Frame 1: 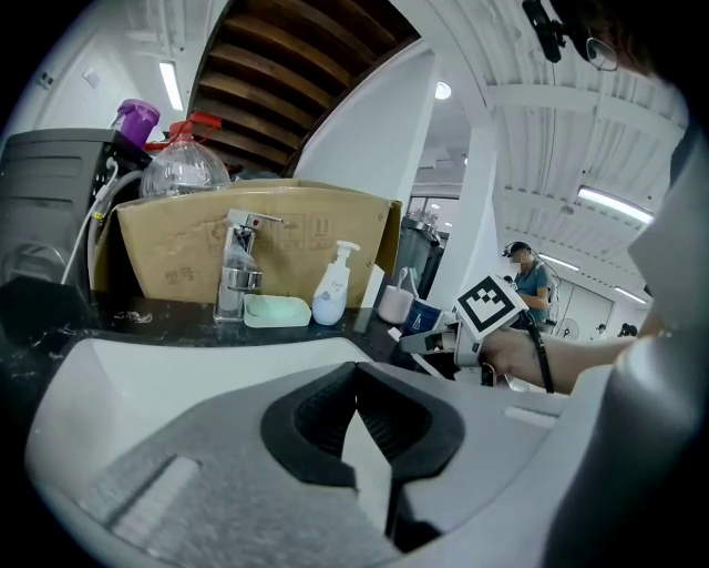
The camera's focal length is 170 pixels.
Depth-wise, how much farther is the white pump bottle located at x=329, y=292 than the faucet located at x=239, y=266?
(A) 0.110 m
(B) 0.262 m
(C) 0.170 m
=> (C)
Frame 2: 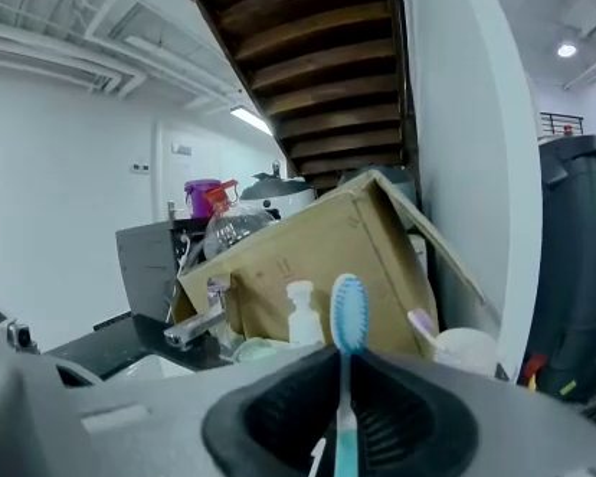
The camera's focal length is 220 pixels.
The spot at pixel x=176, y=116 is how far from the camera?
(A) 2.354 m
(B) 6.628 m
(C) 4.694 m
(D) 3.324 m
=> (A)
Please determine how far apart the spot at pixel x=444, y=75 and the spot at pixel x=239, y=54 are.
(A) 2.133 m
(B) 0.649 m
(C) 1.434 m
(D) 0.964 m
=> (C)
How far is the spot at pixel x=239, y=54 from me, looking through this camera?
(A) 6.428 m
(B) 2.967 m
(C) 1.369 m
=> (C)
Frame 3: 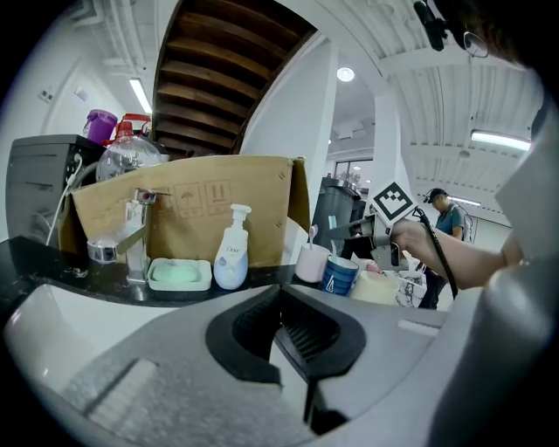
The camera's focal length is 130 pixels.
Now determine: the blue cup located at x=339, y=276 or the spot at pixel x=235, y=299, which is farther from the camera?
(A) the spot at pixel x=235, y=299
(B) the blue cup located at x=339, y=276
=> (B)
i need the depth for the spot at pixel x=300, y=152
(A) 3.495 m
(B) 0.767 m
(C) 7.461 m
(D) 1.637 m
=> (B)
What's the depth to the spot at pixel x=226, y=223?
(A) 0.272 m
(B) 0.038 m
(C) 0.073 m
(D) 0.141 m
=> (A)
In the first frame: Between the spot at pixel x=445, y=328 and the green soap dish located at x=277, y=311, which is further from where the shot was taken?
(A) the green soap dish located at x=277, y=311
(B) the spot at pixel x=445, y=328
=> (A)
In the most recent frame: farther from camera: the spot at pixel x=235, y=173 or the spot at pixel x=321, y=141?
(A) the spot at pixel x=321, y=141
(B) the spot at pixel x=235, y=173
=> (A)
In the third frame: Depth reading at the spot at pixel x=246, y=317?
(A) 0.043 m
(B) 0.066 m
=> (B)
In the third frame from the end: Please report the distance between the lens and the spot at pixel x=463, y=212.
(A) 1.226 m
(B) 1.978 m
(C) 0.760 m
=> (A)
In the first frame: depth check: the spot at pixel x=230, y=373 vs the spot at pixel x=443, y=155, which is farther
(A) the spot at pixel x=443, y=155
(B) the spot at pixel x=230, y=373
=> (A)
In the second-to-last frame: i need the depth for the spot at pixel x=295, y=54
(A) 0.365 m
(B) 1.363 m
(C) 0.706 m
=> (B)
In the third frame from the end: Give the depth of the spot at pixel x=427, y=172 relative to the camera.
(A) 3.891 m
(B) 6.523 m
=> (A)
